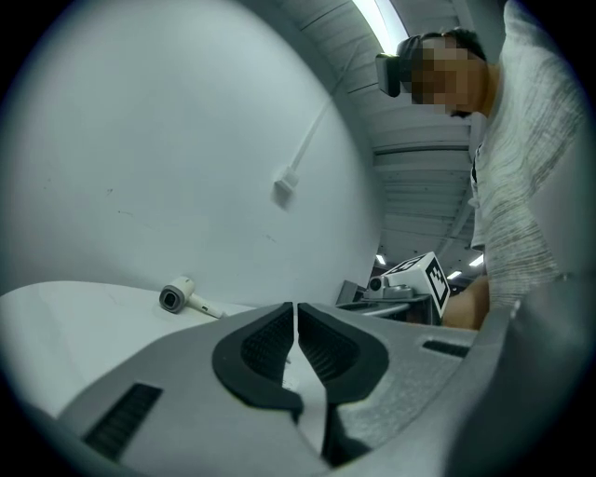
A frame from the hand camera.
Give the depth of the surface at x=179, y=183 relative to the camera. (in cm) Round it. Answer in JSON.
=> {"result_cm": 34}
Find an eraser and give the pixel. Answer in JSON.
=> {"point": null}
Locate the hair dryer and estimate the distance from the camera (cm). Answer in JSON.
=> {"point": [177, 295], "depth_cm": 28}
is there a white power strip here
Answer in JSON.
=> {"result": false}
